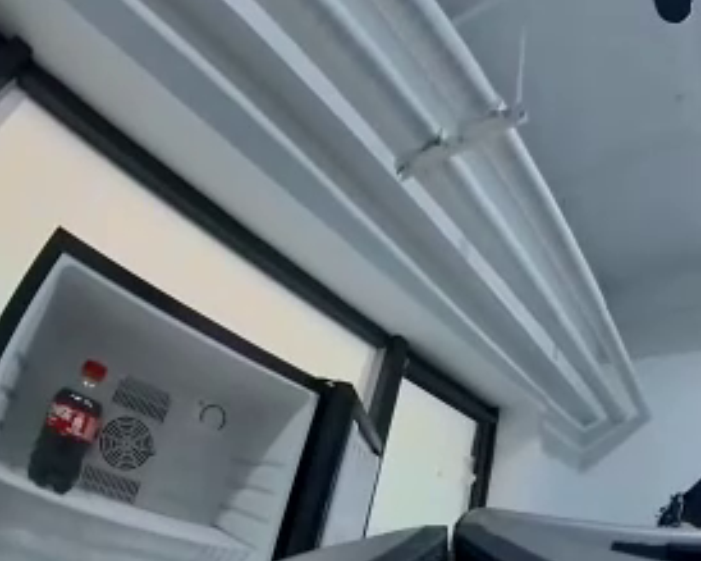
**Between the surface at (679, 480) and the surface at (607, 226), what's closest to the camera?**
The surface at (679, 480)

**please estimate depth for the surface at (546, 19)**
1.64 m

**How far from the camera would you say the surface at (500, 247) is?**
1.32 m

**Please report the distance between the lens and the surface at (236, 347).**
0.50 m

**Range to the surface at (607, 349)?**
1.62 m

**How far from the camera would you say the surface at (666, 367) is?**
2.23 m

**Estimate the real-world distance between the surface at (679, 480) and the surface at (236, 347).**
2.84 m

